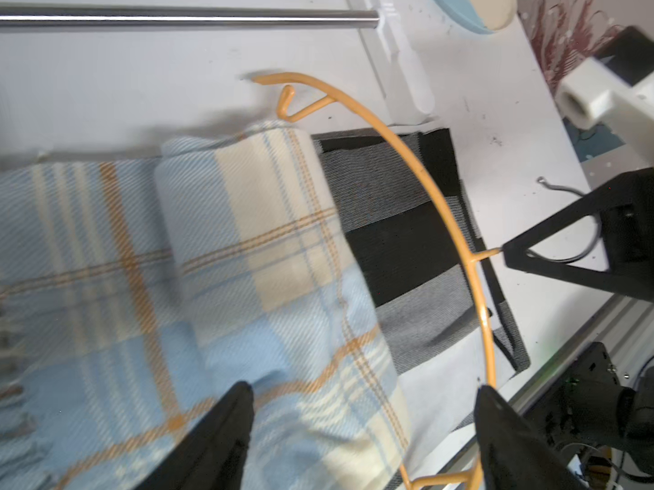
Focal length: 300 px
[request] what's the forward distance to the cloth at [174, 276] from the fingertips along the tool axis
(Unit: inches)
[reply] 4.4
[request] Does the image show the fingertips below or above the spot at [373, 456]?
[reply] above
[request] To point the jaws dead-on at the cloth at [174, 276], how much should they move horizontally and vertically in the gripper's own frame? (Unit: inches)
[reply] 5.3 to the left, 1.5 down
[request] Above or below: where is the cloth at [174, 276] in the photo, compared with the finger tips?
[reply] above
